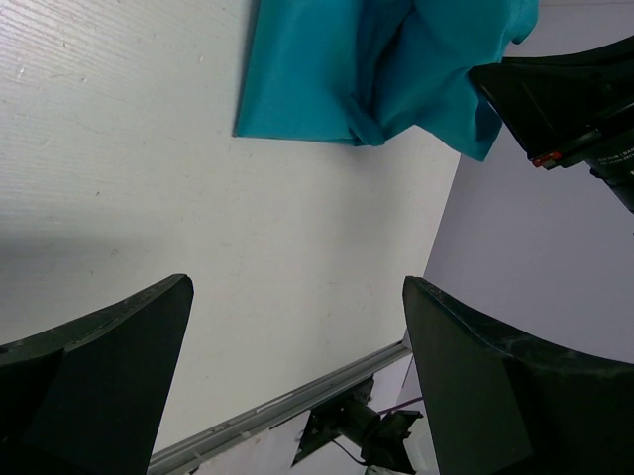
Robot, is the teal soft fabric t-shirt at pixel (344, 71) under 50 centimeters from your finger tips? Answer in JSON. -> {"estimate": true}
